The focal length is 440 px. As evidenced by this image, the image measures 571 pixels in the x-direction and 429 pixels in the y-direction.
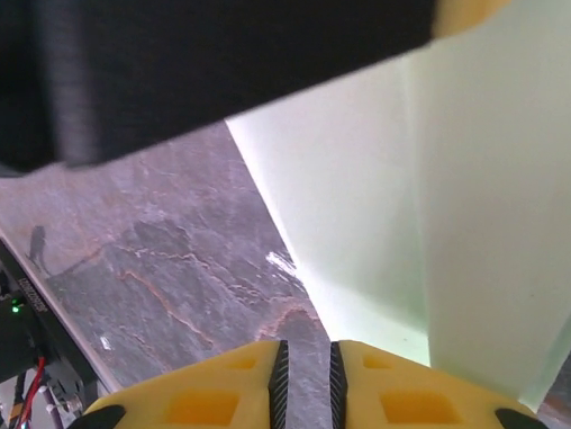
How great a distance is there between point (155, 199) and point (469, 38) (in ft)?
0.453

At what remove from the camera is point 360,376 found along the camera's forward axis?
74mm

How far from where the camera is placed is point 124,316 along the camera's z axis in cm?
24.8

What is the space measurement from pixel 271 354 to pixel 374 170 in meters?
0.046

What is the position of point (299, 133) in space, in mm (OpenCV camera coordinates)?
(4, -21, 113)

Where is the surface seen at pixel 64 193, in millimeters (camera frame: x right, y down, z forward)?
(-127, -13, 259)

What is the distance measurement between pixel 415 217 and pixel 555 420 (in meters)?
0.049

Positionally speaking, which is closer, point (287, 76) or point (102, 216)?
point (287, 76)

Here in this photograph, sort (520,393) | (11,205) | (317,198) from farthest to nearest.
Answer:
(11,205)
(317,198)
(520,393)

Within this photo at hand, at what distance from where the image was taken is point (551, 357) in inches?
3.27

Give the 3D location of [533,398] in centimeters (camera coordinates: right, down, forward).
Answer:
(5.1, 3.8, 8.9)

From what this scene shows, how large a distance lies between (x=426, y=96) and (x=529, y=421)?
58 millimetres

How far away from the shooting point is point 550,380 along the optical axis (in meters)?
0.085

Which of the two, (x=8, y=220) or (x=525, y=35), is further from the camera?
(x=8, y=220)

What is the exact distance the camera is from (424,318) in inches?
4.03

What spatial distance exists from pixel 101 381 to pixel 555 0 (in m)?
0.344

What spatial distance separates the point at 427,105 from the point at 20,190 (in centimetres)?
32.8

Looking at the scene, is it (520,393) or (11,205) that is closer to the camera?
(520,393)

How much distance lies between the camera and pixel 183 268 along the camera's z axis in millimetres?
181

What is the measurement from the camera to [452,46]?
3.07 inches

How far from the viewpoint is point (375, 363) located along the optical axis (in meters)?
0.080

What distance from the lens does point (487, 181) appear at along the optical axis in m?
0.082

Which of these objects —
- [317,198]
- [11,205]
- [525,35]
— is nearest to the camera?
[525,35]
